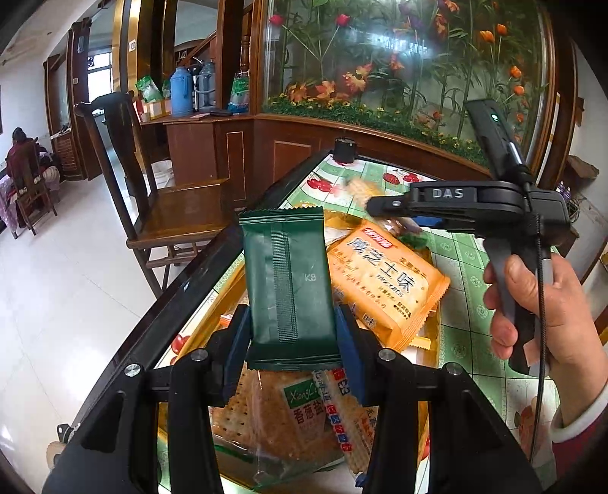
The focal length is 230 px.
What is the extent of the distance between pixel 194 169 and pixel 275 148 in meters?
0.558

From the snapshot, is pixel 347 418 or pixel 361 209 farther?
pixel 361 209

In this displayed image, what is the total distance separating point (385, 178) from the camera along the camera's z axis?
0.509 m

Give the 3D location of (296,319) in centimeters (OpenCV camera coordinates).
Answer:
(0.2, 3.4, 11.1)

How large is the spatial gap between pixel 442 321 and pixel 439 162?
1.181 metres

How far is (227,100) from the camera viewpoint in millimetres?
1229

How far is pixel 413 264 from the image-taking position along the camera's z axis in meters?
0.163

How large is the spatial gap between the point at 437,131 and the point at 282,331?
4.577ft

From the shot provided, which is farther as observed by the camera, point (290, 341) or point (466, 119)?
point (466, 119)

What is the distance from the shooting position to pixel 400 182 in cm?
51.7

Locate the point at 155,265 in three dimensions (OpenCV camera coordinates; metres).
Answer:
(-0.541, 0.064, 0.812)

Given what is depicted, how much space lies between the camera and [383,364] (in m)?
0.071

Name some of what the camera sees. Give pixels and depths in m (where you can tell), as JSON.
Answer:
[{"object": "dark green foil snack packet", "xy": [287, 281], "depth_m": 0.118}, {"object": "shallow yellow tray", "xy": [420, 342], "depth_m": 0.171}, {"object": "dark wooden chair", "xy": [152, 198], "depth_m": 0.907}, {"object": "bench", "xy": [467, 274], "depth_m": 0.283}, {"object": "clear-wrapped cracker pack", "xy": [281, 414]}]

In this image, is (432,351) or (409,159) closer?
(432,351)

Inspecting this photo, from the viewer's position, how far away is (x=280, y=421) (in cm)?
10.6

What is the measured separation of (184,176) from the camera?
1456 millimetres

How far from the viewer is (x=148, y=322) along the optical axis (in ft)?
0.663

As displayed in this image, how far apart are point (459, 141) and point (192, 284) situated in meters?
1.445
